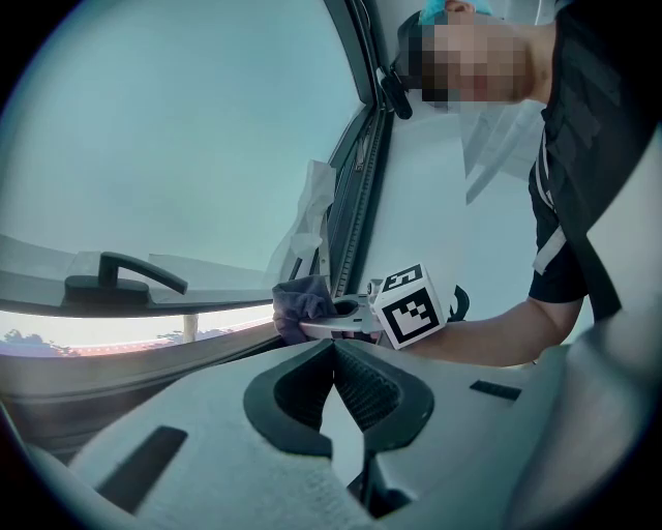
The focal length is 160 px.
Looking at the point at <369, 228> and the point at <322, 398>, the one further back is the point at <369, 228>.
Measured from the camera, the point at <324, 291> is 23.3 cm away.
The image puts the point at <312, 172> at a depth of 38.3 cm.
